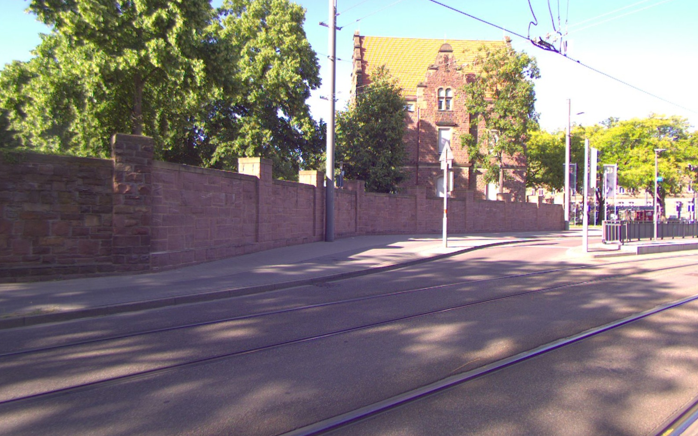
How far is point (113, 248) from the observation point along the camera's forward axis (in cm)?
859

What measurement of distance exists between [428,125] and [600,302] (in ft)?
124

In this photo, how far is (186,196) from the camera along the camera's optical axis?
32.8ft

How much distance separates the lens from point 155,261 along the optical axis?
9.04m

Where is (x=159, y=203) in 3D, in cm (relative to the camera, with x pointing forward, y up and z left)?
(921, 31, 411)

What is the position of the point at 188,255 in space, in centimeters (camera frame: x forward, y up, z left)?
(997, -85, 376)

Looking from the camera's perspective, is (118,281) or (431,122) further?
(431,122)

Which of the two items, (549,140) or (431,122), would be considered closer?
(431,122)

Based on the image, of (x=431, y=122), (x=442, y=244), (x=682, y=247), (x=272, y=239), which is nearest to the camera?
(x=272, y=239)

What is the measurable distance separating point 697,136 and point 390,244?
50325 mm

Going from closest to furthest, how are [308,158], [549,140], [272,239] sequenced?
[272,239] → [308,158] → [549,140]

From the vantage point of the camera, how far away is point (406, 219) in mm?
24101

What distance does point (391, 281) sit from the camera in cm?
925

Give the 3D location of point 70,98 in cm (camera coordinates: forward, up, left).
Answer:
(1429, 391, 948)

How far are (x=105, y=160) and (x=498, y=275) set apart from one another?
9020 millimetres

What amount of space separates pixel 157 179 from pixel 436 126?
37874 millimetres

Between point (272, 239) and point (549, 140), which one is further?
point (549, 140)

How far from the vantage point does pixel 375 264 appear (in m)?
11.2

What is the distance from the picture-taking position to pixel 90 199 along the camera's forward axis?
27.5 feet

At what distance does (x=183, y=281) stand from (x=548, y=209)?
34351 mm

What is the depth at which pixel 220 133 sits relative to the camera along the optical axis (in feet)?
107

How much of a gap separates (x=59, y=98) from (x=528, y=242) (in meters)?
19.7

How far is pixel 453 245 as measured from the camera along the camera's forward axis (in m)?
17.0
